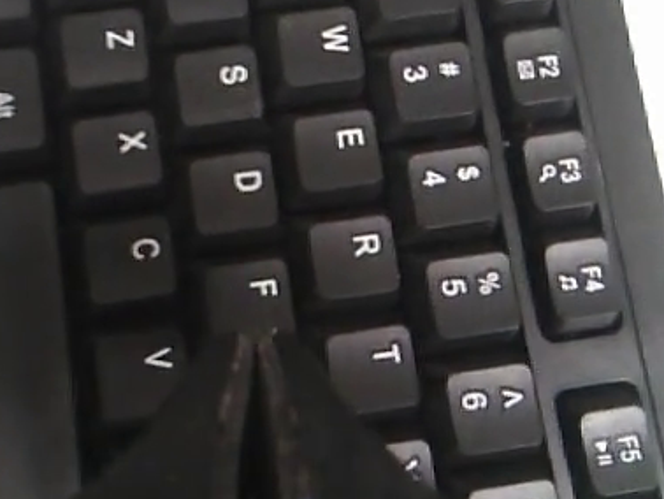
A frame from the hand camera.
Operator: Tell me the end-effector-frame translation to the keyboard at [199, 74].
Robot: Left 0.009 metres, then up 0.041 metres, then forward 0.049 metres.
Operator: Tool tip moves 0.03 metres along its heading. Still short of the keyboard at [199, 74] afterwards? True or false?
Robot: True.
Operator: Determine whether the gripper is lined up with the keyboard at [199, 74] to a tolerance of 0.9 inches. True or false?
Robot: False.
